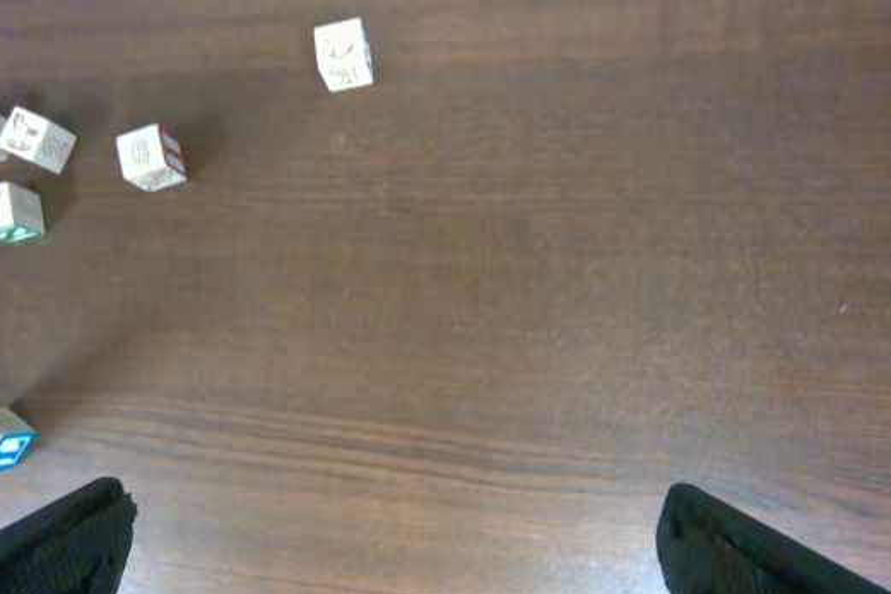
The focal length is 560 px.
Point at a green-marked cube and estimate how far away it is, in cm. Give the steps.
Location: (7, 213)
Edge pixels: (2, 182), (11, 241)
Size in the image = sqrt((11 - 2)^2 + (241 - 182)^2) = 60 px
Real size: about 4.1 cm
Distance from the camera = focal length * real size / size in the image = 560 * 4.1 / 60 = 38.3 cm
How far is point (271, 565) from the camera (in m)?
0.350
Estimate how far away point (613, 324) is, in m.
0.336
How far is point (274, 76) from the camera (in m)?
0.389
